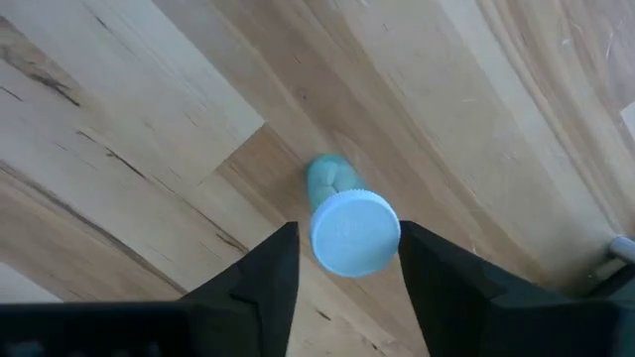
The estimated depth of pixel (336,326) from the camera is 17.6 cm.
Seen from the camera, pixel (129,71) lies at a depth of 12.6 cm.
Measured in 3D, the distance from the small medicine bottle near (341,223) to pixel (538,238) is 14.3 cm.
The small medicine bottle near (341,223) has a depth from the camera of 8.9 cm.
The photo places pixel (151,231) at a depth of 14.7 cm.
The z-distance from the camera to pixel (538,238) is 17.5 cm.
